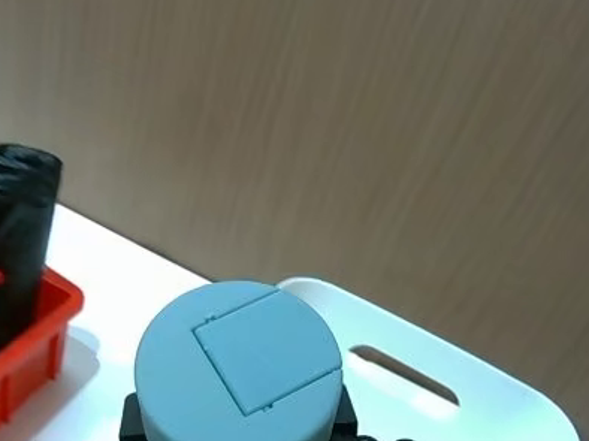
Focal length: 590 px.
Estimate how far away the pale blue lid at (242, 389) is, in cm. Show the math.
Physical size: about 4.4 cm
Edges: (136, 389), (341, 389)
Size in the image = 341 - 136 = 205 px
Depth = focal length * physical size / size in the image = 590 * 4.4 / 205 = 12.7 cm
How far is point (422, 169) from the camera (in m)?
0.43
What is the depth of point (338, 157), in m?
0.45
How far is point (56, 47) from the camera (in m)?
0.53
